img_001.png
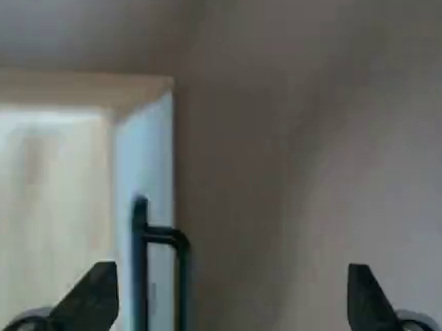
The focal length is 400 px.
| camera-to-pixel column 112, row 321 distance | 147 millimetres |
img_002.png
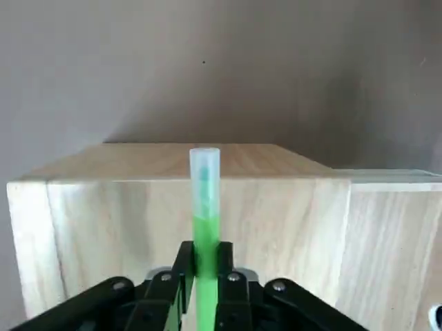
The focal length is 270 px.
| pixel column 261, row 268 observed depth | 210 millimetres |
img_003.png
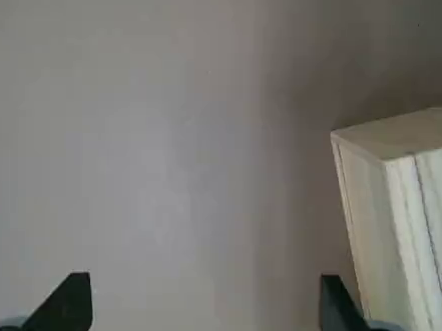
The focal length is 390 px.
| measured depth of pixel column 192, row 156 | 567 millimetres |
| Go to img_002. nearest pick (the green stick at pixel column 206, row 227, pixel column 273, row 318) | pixel column 273, row 318 |
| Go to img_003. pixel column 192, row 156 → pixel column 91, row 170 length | 151 millimetres |
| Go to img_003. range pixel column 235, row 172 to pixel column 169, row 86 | 155 millimetres |
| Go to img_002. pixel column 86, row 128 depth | 379 millimetres |
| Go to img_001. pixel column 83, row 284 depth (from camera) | 129 millimetres |
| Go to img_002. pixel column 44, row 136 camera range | 374 millimetres |
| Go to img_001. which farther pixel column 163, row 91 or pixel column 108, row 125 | pixel column 163, row 91 |
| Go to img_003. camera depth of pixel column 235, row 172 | 569 millimetres |
